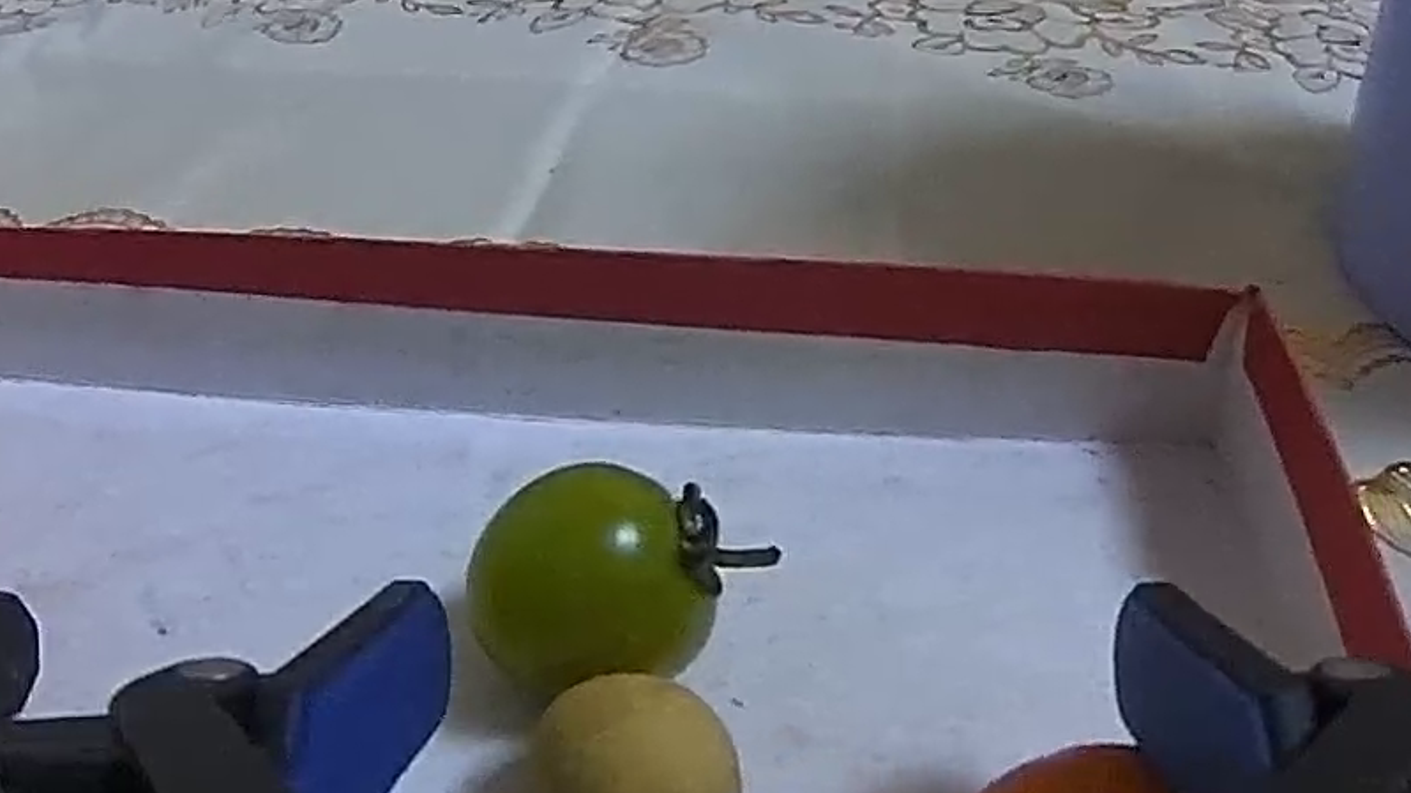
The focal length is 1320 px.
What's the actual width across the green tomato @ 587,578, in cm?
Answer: 3.4 centimeters
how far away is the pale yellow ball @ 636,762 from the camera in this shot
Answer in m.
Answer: 0.156 meters
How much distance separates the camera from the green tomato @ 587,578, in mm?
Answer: 174 millimeters
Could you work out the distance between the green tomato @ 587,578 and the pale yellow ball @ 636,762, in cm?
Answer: 2.8 centimeters
